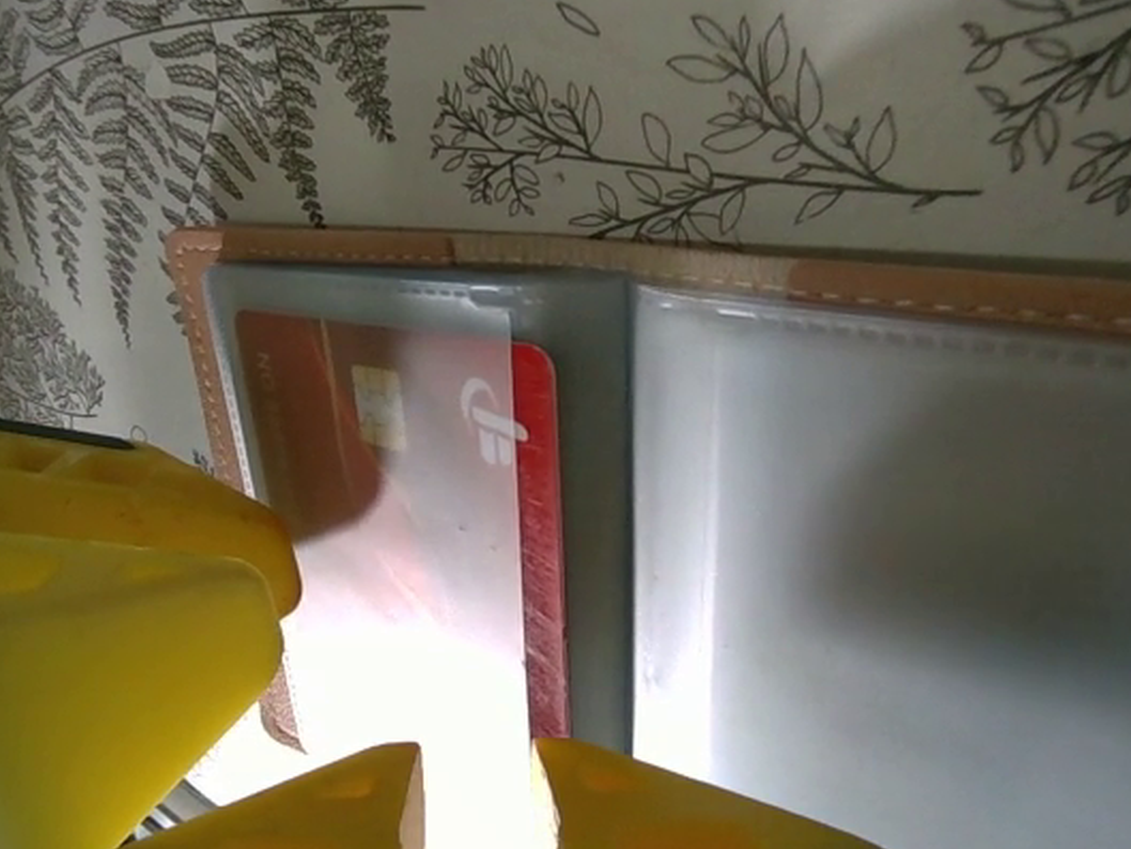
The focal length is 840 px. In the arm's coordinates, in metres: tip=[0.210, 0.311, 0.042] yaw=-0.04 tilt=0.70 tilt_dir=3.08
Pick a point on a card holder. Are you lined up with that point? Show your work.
Card holder: pixel (420, 249)
Going straight down, the gripper lands at: (580, 687)
Gap right in the image ≈ -0.032 m
Gap up in the image ≈ 0.051 m
Image right, in the arm's axes = (cos(yaw), sin(yaw)) = (cos(-0.04), sin(-0.04)) = (0.999, -0.040)
Image up, in the arm's axes = (-sin(yaw), cos(yaw)) = (0.040, 0.999)
Move = gap right × image right + gap up × image up = -0.032 × (0.999, -0.040) + 0.051 × (0.040, 0.999) = (-0.030, 0.052) m
Target = tip + move = (0.210, 0.311) + (-0.030, 0.052) = (0.180, 0.363) m
Length of the move = √((-0.030)² + 0.052²) = 0.060 m
Lined up (within 0.02 m)? 0.060 ≥ 0.02, so no
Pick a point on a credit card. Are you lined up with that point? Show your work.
Credit card: pixel (420, 443)
Going straight down, the gripper lands at: (580, 687)
Gap right in the image ≈ -0.024 m
Gap up in the image ≈ 0.028 m
Image right, in the arm's axes = (cos(yaw), sin(yaw)) = (cos(-0.04), sin(-0.04)) = (0.999, -0.040)
Image up, in the arm's axes = (-sin(yaw), cos(yaw)) = (0.040, 0.999)
Move = gap right × image right + gap up × image up = -0.024 × (0.999, -0.040) + 0.028 × (0.040, 0.999) = (-0.023, 0.029) m
Target = tip + move = (0.210, 0.311) + (-0.023, 0.029) = (0.187, 0.340) m
Length of the move = √((-0.023)² + 0.029²) = 0.037 m
Lined up (within 0.02 m)? 0.037 ≥ 0.02, so no
